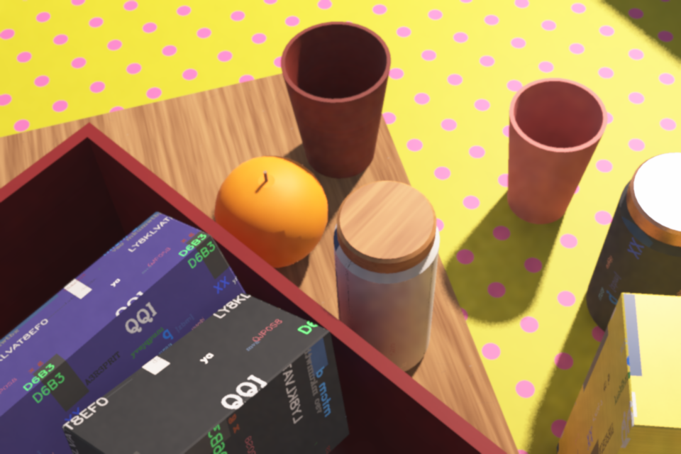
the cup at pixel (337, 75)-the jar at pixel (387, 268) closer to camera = jar
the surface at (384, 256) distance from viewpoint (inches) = 21.4
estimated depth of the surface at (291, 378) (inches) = 18.8
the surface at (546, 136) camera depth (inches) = 28.4
